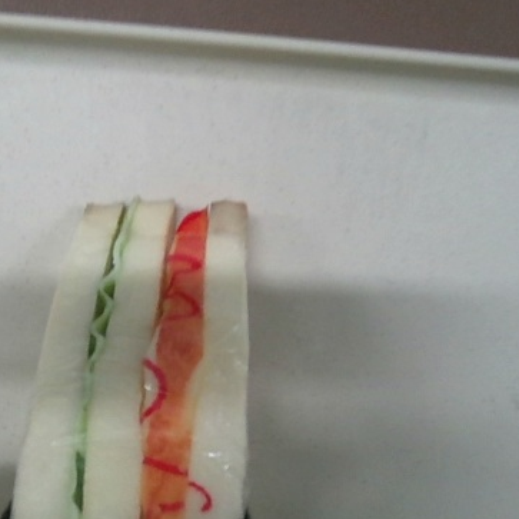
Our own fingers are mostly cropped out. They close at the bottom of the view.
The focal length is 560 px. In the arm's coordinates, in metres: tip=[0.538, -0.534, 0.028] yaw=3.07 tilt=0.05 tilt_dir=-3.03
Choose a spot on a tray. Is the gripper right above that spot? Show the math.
Tray: at (403, 253)
Going straight down, the gripper lands at: (137, 493)
Gap right in the image ≈ 0.088 m
Gap up in the image ≈ 0.068 m
Image right, in the arm's axes = (cos(yaw), sin(yaw)) = (cos(3.07), sin(3.07)) = (-0.997, 0.072)
Image up, in the arm's axes = (-sin(yaw), cos(yaw)) = (-0.072, -0.997)
Move = gap right × image right + gap up × image up = 0.088 × (-0.997, 0.072) + 0.068 × (-0.072, -0.997) = (-0.093, -0.061) m
Goal = tip + move = (0.538, -0.534) + (-0.093, -0.061) = (0.445, -0.595) m
Distance to move = √((-0.093)² + (-0.061)²) = 0.111 m
Lined up (within 0.02 m)? 0.111 ≥ 0.02, so no
